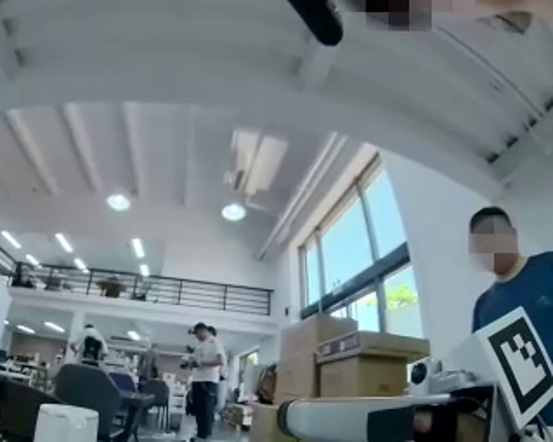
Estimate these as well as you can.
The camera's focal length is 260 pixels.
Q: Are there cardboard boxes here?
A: Yes, there are.
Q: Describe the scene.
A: This is a bright, high-ceilinged workspace with a railed upper level and large windows on the right. Cardboard boxes are stacked near the windows, and there are dark chairs and tables on the left. Several people are standing around, including one in a dark blue shirt at the right.
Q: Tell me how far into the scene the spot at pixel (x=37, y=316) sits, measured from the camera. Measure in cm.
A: 451
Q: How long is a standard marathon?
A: A standard marathon is about 42.195 kilometres long.
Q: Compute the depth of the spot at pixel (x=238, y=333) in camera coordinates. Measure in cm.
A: 605
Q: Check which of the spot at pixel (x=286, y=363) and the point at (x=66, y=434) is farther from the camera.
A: spot at pixel (x=286, y=363)
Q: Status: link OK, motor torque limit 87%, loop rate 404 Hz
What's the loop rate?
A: 404 Hz
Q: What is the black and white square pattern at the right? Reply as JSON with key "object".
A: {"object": "fiducial marker"}
